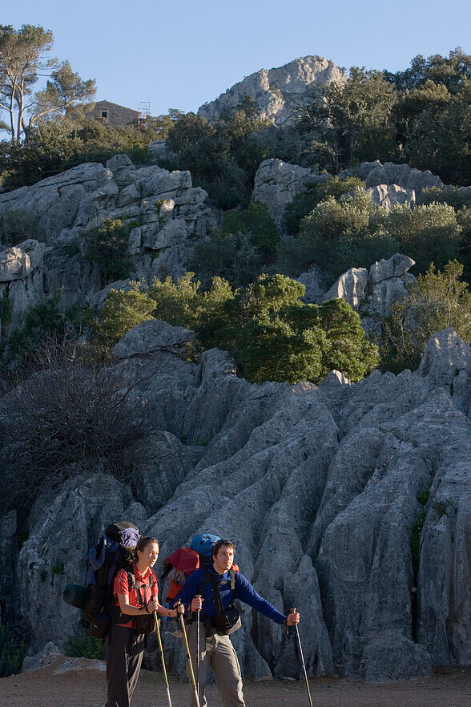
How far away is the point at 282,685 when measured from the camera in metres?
12.2

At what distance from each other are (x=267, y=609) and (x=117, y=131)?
55.4m

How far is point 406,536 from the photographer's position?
43.2 ft

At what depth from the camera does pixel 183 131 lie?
52.1 meters

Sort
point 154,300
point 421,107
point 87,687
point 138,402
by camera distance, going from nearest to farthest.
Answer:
point 87,687
point 138,402
point 154,300
point 421,107

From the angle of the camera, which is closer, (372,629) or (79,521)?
(372,629)

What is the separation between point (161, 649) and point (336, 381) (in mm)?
12990

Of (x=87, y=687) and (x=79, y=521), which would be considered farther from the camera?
(x=79, y=521)

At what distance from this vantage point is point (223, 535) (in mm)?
13838

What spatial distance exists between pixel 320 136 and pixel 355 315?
26.3 metres

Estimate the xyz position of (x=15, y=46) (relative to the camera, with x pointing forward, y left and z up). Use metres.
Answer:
(64.33, 15.53, 21.64)

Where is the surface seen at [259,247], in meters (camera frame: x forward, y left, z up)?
(40.64, -1.04, 4.70)

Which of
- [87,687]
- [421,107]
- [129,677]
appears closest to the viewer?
[129,677]

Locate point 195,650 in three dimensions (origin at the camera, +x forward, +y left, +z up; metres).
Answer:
(7.53, 0.33, -2.42)

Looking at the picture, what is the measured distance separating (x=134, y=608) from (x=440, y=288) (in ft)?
65.7

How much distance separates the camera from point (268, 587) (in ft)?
43.4

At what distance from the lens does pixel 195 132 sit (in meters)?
52.1

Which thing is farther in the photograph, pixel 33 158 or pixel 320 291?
pixel 33 158

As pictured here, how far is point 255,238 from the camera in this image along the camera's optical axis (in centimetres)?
4057

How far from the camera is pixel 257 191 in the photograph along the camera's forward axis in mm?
45835

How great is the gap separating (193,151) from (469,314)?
28.6 m

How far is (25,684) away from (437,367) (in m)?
10.1

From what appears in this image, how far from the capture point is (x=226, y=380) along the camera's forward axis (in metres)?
21.6
